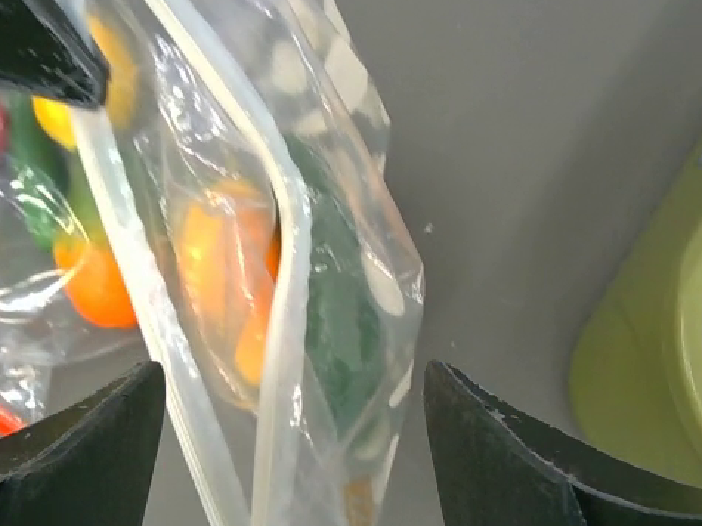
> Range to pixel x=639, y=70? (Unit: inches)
16.8 in.
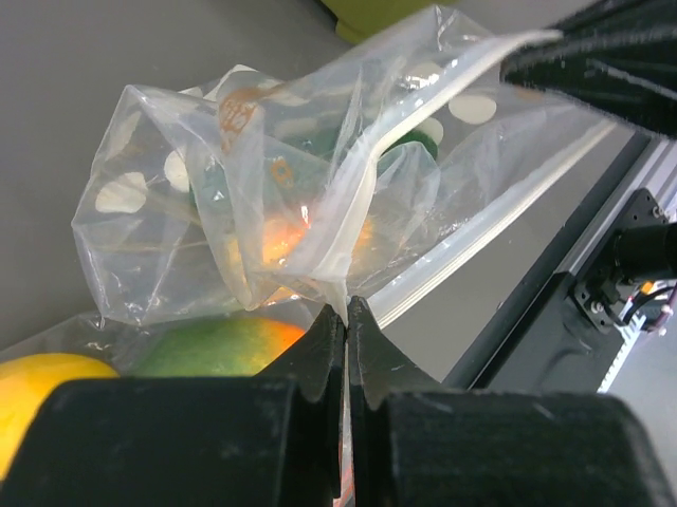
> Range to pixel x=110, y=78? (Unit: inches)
11.4 in.
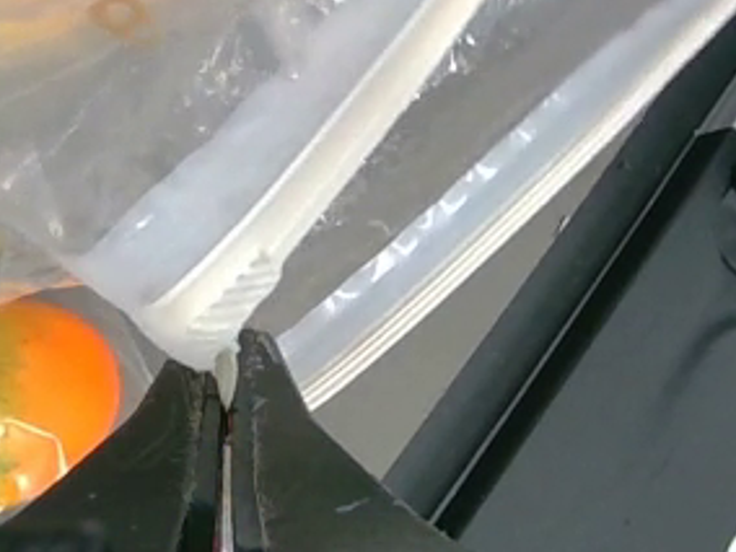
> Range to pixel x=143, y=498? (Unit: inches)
3.4 in.
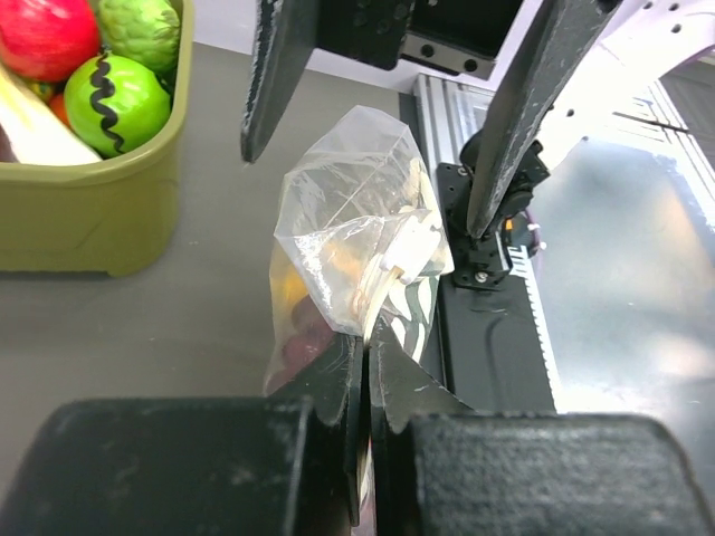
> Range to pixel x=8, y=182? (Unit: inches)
10.4 in.
